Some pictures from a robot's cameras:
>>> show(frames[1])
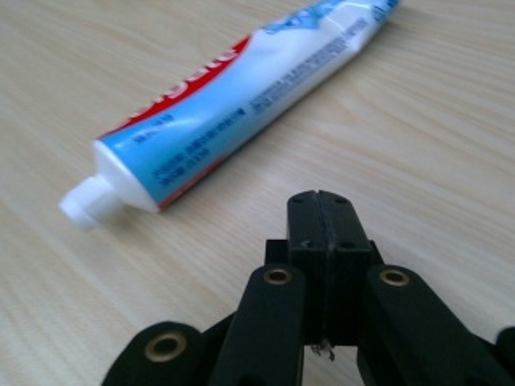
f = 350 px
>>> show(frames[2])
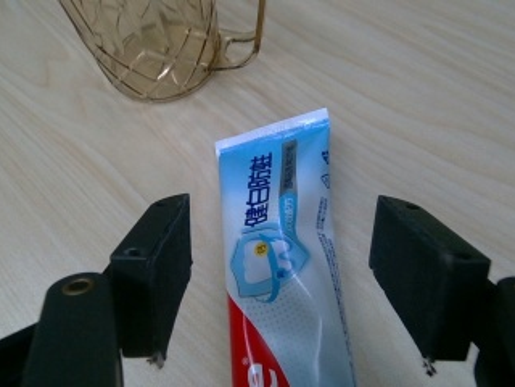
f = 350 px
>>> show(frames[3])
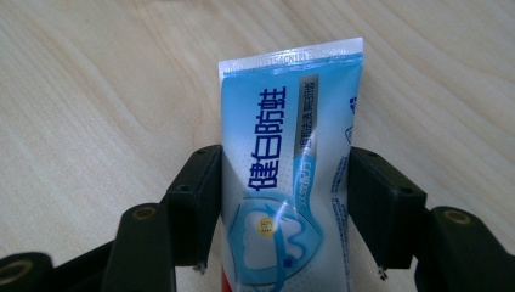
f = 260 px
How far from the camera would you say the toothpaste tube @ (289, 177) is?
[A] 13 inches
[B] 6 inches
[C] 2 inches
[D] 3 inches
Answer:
[D] 3 inches
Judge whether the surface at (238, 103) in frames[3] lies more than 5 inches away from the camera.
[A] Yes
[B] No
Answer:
[B] No
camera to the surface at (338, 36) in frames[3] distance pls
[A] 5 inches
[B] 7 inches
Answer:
[A] 5 inches
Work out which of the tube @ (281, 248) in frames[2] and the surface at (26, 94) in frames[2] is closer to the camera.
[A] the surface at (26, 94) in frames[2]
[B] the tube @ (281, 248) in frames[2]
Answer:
[B] the tube @ (281, 248) in frames[2]
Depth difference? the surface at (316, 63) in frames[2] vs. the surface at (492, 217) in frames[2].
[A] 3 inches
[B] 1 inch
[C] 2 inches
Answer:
[C] 2 inches
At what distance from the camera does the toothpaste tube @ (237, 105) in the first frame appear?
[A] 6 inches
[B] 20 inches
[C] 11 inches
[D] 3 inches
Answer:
[A] 6 inches
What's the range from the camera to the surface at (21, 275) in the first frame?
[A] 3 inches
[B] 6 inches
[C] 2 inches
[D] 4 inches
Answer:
[B] 6 inches
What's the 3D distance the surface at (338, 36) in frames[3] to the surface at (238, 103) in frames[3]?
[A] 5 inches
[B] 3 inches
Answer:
[B] 3 inches
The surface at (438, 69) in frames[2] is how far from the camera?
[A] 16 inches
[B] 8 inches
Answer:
[B] 8 inches
